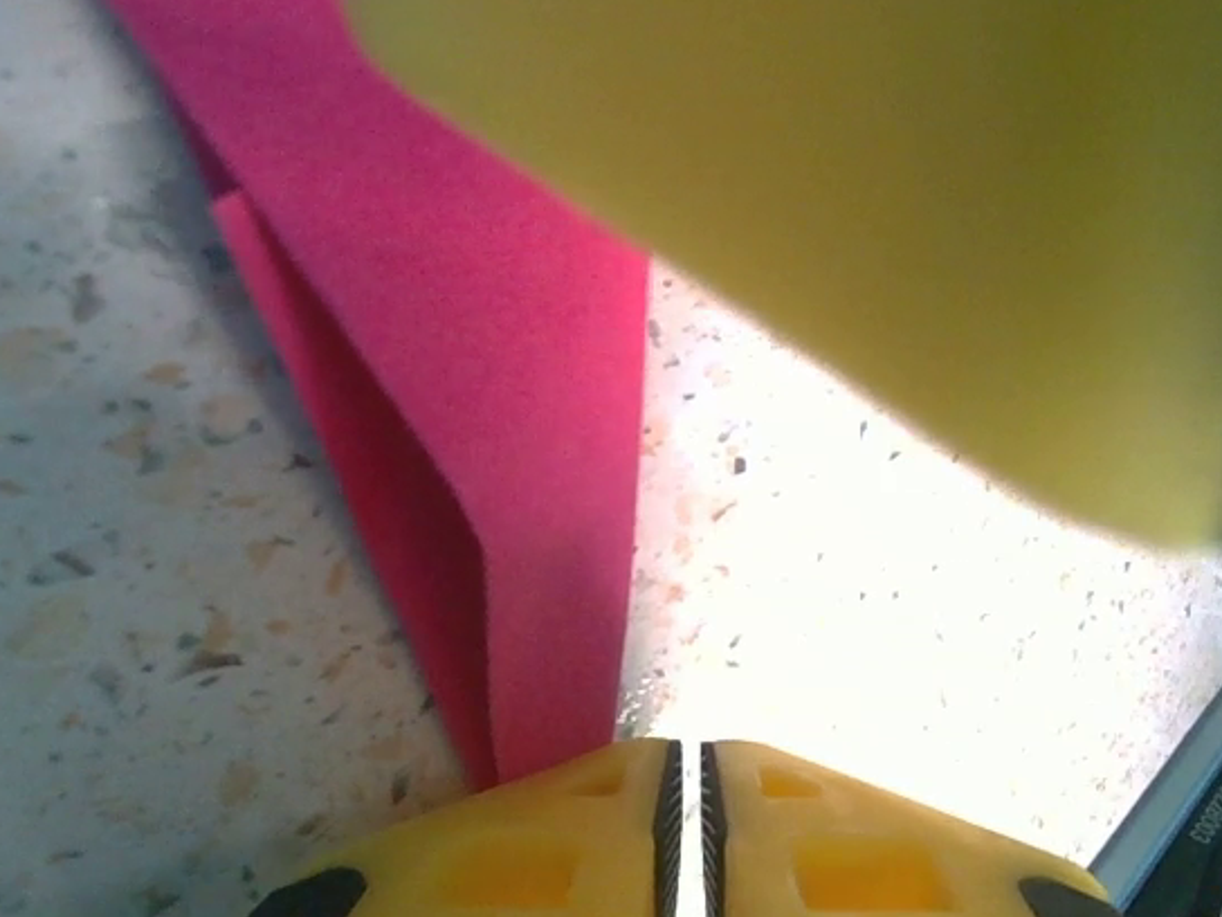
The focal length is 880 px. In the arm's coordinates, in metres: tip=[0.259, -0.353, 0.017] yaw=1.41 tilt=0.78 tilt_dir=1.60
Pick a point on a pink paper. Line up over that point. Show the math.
Pink paper: pixel (459, 320)
Where the gripper would land: (648, 743)
Error right in the picture ≈ -0.020 m
Error up in the picture ≈ 0.051 m
Picture right, in the arm's axes = (cos(yaw), sin(yaw)) = (cos(1.41), sin(1.41)) = (0.160, 0.987)
Picture up, in the arm's axes = (-sin(yaw), cos(yaw)) = (-0.987, 0.160)
Move = error right · picture right + error up · picture up = -0.020 · (0.160, 0.987) + 0.051 · (-0.987, 0.160) = (-0.054, -0.012) m
Goal = tip + move = (0.259, -0.353) + (-0.054, -0.012) = (0.205, -0.365) m
Length of the move = √((-0.054)² + (-0.012)²) = 0.055 m
Lined up already (within 0.02 m)? 0.055 ≥ 0.02, so no
